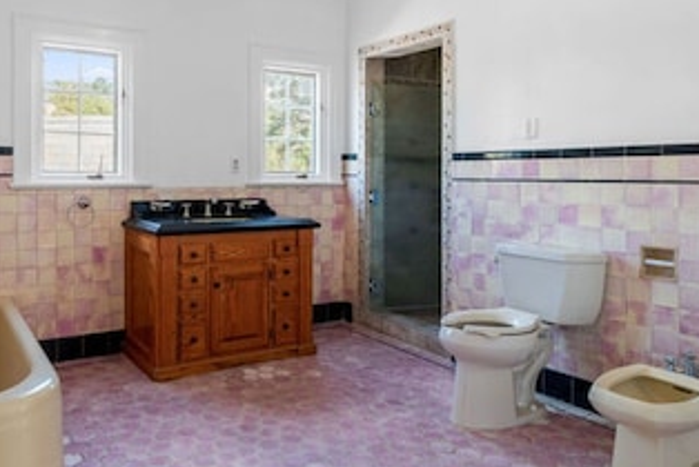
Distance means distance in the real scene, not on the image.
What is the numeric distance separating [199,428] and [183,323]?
2.33 ft

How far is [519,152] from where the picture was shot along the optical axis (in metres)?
3.33

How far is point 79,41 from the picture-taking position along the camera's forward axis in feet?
10.5

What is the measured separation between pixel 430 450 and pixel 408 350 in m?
1.29

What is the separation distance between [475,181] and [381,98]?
1.15 meters

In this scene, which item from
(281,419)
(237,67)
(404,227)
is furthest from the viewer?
(404,227)

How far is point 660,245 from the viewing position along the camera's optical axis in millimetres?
2854

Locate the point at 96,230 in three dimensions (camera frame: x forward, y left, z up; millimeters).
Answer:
(3337, 1528, 20)

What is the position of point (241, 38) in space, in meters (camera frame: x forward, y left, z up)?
(3.86, 0.75, 1.35)

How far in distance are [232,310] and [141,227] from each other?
2.30 feet

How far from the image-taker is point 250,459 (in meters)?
2.39

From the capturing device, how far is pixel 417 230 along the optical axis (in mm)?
4733

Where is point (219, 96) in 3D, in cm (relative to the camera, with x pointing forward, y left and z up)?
(378, 89, 93)

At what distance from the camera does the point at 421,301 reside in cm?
487

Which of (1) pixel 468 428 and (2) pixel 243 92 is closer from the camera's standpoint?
(1) pixel 468 428

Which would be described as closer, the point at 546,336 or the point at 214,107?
the point at 546,336

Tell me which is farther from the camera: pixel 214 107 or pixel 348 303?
pixel 348 303

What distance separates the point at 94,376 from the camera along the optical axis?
3.10 meters

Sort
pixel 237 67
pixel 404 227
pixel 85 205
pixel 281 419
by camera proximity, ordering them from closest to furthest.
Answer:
pixel 281 419 → pixel 85 205 → pixel 237 67 → pixel 404 227

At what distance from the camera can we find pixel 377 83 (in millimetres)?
4304

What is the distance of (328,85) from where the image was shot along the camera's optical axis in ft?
14.2

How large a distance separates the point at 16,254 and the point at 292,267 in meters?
1.60

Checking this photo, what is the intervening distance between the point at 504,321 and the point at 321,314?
1664mm
